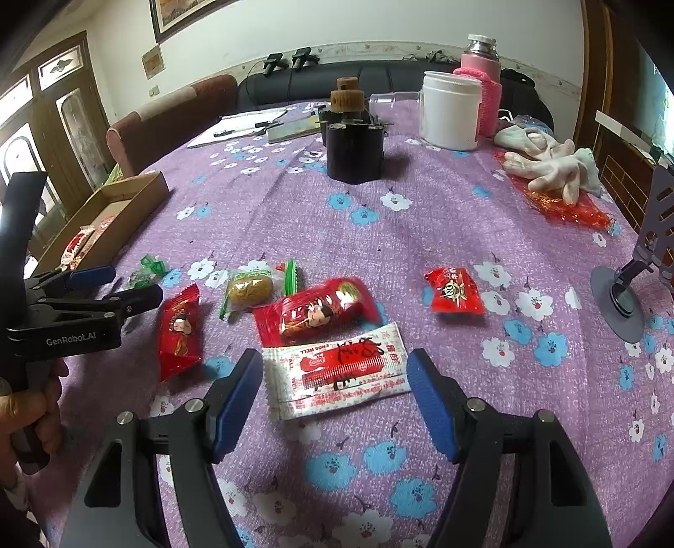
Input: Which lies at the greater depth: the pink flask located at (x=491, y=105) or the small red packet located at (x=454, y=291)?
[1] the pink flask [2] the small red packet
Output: [1]
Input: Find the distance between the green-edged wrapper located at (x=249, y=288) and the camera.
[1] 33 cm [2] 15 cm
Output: [2]
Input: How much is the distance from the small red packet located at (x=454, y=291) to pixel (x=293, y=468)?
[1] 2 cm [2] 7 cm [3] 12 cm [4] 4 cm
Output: [3]
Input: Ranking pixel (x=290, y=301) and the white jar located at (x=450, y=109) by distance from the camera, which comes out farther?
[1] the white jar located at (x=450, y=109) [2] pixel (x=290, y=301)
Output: [1]
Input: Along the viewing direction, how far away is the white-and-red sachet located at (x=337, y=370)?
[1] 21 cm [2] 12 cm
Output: [2]
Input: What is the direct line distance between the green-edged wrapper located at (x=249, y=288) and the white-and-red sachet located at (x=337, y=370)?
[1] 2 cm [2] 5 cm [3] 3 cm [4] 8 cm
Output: [4]
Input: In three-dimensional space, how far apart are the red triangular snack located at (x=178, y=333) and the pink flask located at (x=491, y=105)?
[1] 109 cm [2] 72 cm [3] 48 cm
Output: [3]
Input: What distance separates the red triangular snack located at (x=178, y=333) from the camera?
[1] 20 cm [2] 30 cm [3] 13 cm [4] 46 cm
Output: [3]
